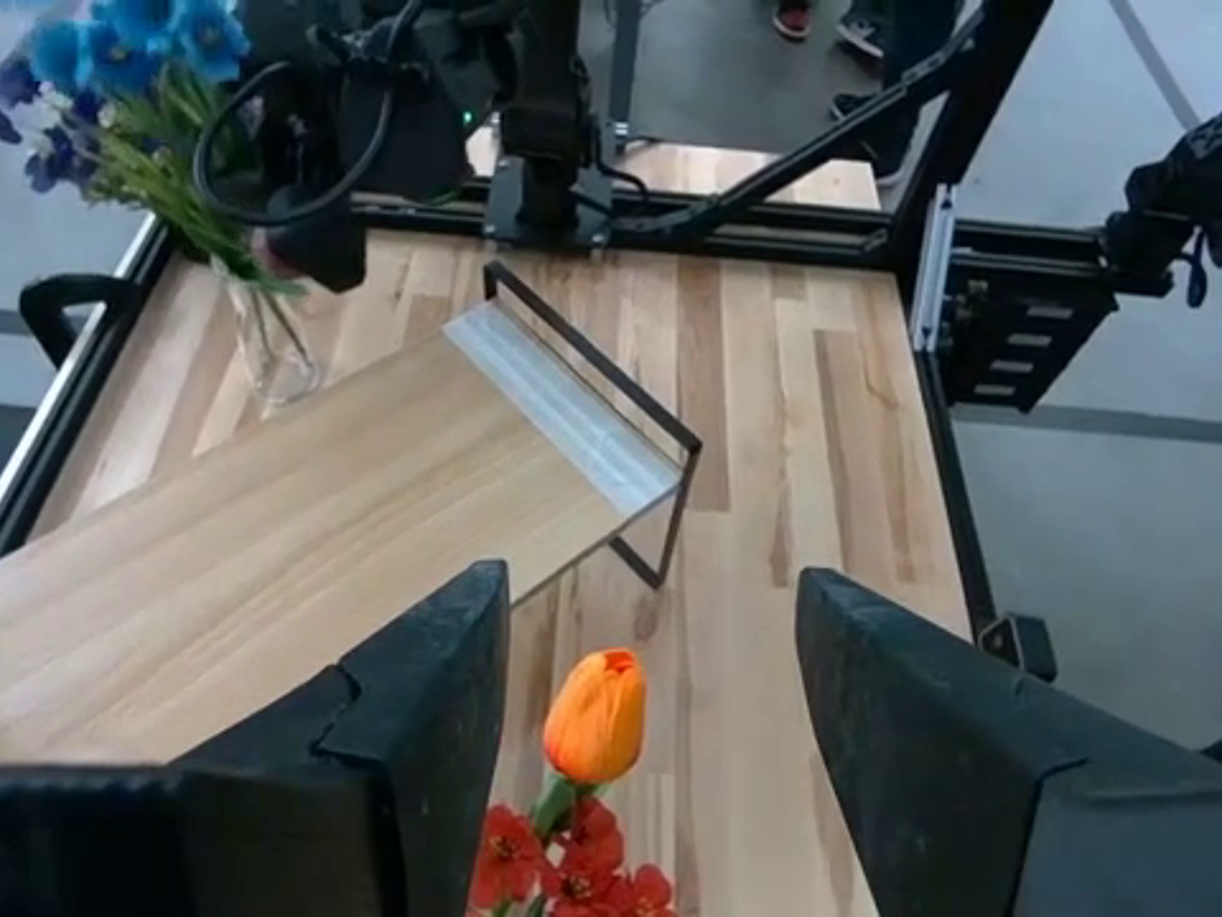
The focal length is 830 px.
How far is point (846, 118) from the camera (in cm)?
72.2
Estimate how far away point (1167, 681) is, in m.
1.54
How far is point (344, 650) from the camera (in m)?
0.43
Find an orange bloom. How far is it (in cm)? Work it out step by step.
Pixel: (594, 722)
Endpoints: (589, 783), (599, 654)
Apparent size = sqrt((599 - 589)^2 + (783 - 654)^2) = 129 px
Physical size: about 4.2 cm
Depth = focal length * physical size / apparent size = 830 * 4.2 / 129 = 27.0 cm
